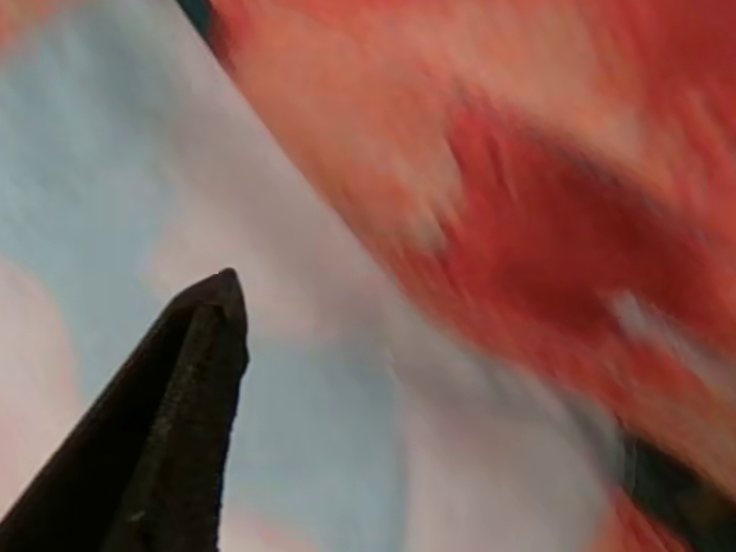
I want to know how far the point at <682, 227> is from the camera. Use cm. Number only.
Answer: 9.3
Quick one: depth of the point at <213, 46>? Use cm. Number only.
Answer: 13.2
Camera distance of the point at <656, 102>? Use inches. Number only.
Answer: 3.5
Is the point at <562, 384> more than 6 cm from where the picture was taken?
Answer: Yes.
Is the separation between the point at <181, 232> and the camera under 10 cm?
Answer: No.
